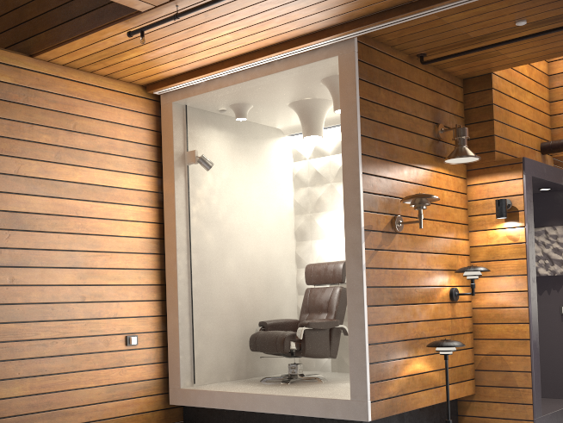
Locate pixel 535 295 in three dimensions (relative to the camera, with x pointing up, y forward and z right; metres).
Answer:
(-0.70, 6.41, 2.14)

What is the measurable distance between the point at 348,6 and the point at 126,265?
2741 millimetres

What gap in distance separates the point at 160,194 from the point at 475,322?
9.70 ft

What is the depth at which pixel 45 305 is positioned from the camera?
5.63 m

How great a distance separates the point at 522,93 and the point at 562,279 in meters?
1.83

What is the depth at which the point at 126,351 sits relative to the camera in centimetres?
618

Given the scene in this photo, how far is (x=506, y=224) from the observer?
6493 millimetres

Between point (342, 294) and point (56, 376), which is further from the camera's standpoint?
point (342, 294)

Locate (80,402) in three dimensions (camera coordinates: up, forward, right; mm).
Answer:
(-1476, 5770, -1557)

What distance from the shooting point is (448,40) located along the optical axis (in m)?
5.81

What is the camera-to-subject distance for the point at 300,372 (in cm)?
672

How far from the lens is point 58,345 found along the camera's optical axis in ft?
18.6

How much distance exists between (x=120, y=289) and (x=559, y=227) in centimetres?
424

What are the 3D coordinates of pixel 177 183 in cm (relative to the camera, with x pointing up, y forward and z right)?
(23, 660, -89)

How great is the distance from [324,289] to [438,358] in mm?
1341

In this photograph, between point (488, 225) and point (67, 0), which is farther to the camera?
point (488, 225)

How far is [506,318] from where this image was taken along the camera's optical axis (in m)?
6.42

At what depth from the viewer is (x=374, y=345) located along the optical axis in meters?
5.34

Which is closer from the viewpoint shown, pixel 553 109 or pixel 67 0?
pixel 67 0

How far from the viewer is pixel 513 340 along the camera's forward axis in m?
6.36

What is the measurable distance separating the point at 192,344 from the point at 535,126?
12.6ft

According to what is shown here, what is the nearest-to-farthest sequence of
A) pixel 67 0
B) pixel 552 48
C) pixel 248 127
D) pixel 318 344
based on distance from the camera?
1. pixel 67 0
2. pixel 552 48
3. pixel 318 344
4. pixel 248 127

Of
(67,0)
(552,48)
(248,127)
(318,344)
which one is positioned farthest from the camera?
(248,127)
